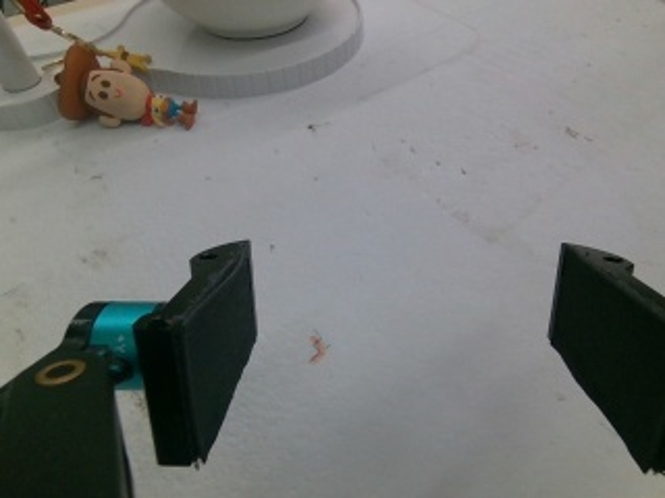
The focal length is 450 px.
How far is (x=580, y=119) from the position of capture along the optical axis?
26.1cm

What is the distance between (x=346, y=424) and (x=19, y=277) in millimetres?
152

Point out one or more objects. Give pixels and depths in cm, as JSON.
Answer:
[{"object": "figurine", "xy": [115, 94], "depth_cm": 25.6}]

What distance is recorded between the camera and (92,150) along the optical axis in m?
0.258

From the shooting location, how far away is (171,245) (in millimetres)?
206

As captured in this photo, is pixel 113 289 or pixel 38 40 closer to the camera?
pixel 113 289

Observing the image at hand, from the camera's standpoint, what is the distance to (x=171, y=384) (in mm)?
72

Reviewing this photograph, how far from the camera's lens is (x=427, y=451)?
0.141 meters

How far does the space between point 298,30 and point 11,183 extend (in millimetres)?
200

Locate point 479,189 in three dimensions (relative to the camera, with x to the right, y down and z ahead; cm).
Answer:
(7.4, -3.0, 22.3)

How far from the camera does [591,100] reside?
0.274 m

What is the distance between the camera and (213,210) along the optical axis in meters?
0.221

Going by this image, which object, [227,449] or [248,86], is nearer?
[227,449]

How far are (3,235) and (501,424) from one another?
0.227m

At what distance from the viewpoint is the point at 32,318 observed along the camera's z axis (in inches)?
7.19

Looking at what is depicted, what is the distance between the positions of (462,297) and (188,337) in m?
0.132

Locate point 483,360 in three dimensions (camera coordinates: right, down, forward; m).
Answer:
(0.055, 0.041, 0.161)

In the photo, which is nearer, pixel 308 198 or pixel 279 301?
pixel 279 301
